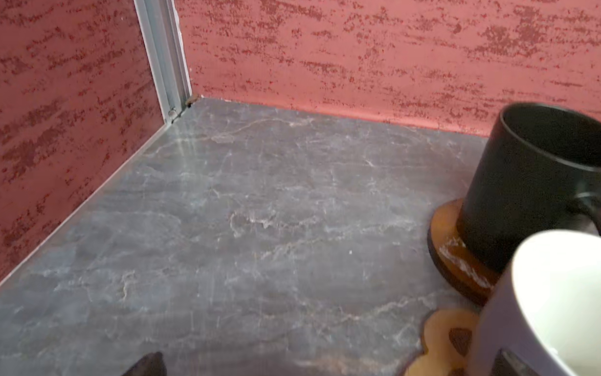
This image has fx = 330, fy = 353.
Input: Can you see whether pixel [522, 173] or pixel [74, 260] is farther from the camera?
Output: pixel [74, 260]
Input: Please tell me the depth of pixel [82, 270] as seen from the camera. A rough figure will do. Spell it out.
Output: two hundred fifty-nine millimetres
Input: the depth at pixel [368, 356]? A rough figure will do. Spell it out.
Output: two hundred nine millimetres
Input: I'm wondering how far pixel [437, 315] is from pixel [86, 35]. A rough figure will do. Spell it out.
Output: four hundred eight millimetres
